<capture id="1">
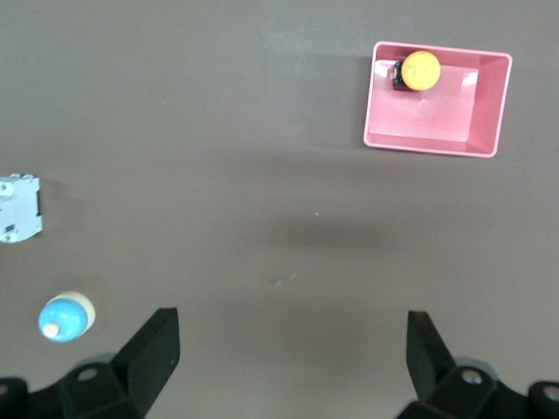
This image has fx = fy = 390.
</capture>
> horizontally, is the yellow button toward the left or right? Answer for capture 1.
right
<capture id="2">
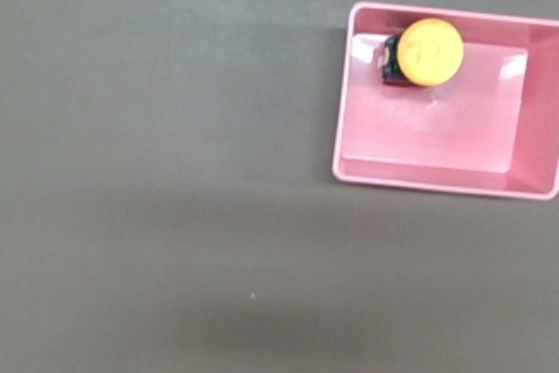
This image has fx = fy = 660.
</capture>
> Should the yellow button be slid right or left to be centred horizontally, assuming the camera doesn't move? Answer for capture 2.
left
